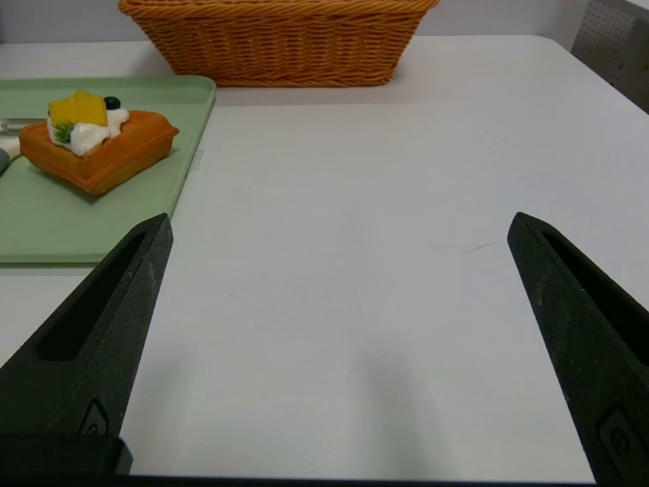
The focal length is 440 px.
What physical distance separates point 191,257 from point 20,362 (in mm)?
196

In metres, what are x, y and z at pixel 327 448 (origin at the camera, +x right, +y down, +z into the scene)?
(0.001, 0.084, 0.180)

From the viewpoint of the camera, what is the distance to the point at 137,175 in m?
0.324

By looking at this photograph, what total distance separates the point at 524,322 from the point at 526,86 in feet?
1.043

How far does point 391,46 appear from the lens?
16.36 inches

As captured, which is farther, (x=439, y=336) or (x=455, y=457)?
(x=439, y=336)

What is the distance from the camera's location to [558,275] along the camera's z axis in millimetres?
96

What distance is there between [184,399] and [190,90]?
0.337m

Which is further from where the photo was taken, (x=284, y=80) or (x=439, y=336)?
(x=284, y=80)

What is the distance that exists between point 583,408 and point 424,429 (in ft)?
0.365

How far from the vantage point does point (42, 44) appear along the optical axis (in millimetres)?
559

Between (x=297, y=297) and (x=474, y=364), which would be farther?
(x=297, y=297)

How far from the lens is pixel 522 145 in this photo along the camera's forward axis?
0.365m

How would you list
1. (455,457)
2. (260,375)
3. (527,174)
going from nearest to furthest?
(455,457)
(260,375)
(527,174)

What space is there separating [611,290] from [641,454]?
3.1 centimetres

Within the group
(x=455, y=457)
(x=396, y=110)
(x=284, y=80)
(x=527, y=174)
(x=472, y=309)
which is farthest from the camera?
(x=284, y=80)

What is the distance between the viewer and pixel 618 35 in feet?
2.751

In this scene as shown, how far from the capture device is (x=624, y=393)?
0.074 m

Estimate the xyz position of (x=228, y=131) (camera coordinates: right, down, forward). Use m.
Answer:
(-0.085, -0.098, 0.381)

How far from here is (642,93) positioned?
87.6 cm

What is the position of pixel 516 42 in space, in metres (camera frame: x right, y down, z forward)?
(0.239, -0.251, 0.559)

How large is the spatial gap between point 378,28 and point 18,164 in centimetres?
32.5

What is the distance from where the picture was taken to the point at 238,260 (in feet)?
0.856
